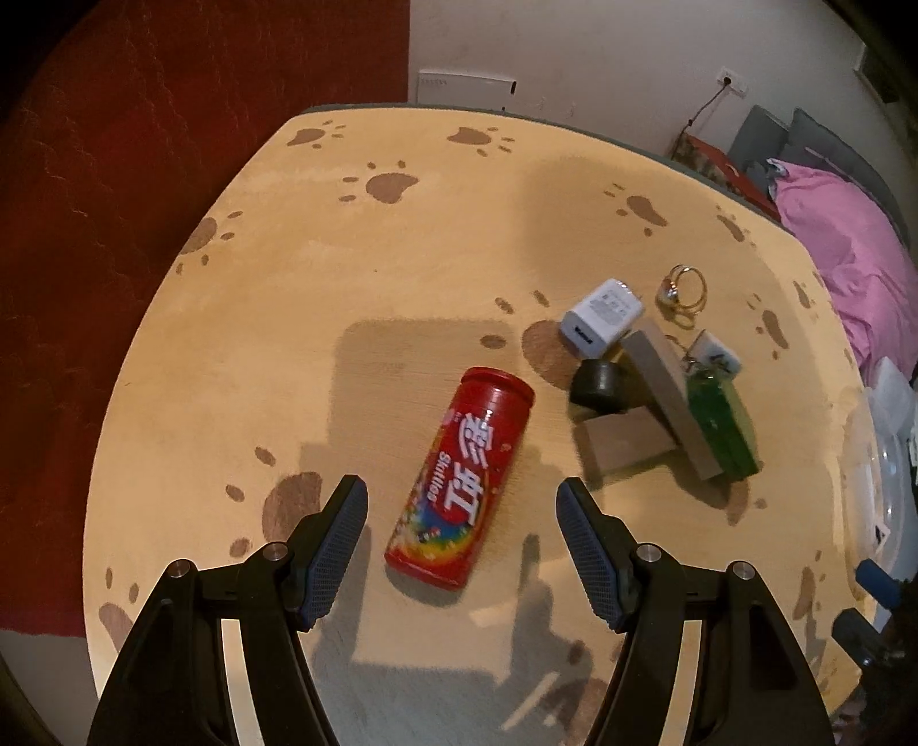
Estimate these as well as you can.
To fit around the red candy tube at x=438, y=535, the fingers should spread 32 millimeters.
The small white box at x=610, y=309 has a depth from the camera of 177 millimeters.
From the viewpoint of this photo, the red candy tube at x=438, y=535 is 120 millimeters away.
